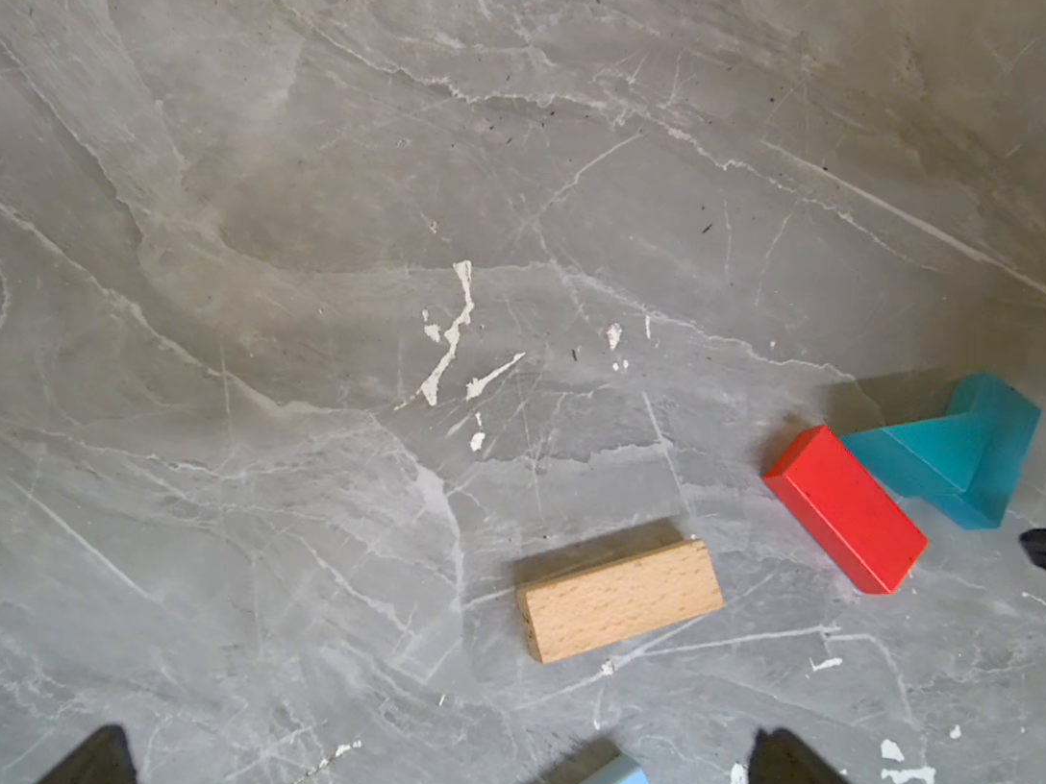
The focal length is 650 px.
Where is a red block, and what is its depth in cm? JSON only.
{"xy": [854, 520], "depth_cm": 25.7}
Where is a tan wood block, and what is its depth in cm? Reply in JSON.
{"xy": [585, 612], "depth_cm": 23.5}
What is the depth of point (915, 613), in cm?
26.8
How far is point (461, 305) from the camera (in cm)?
26.9
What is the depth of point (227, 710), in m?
0.223
